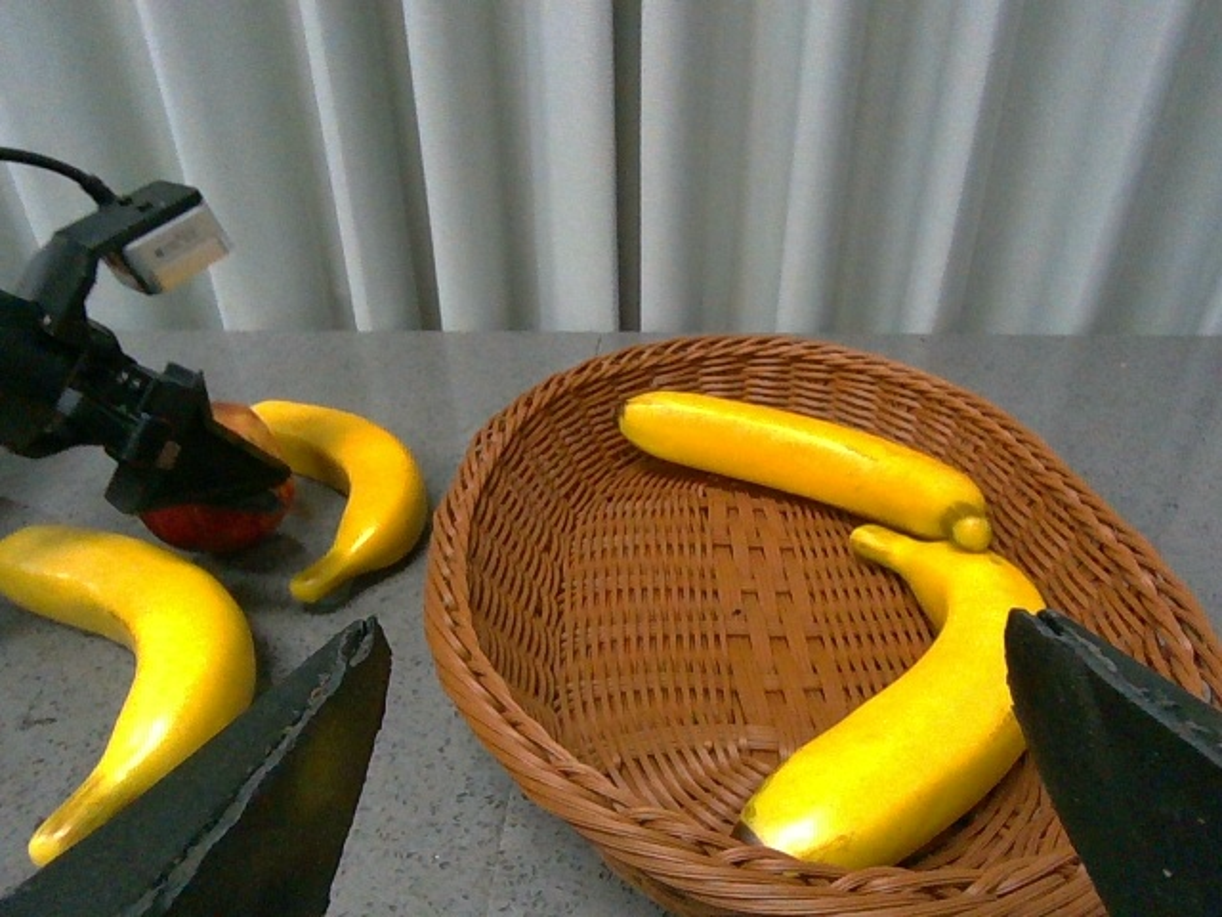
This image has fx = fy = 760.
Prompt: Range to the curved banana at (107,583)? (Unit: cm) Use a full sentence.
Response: Measured from the camera, the curved banana at (107,583) is 30.8 centimetres away.

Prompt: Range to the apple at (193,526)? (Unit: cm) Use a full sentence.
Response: Measured from the camera, the apple at (193,526) is 34.4 centimetres away.

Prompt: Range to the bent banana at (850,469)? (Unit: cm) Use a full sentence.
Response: Measured from the camera, the bent banana at (850,469) is 35.9 centimetres away.

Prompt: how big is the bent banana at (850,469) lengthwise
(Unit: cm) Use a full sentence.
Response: Physically, the bent banana at (850,469) is about 17.8 centimetres in length.

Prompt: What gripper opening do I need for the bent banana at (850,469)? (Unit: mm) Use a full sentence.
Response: To grasp the bent banana at (850,469), the gripper must open about 38 millimetres.

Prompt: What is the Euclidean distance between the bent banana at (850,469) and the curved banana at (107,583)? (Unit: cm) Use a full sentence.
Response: As the crow flies, the bent banana at (850,469) to the curved banana at (107,583) is 32.6 centimetres.

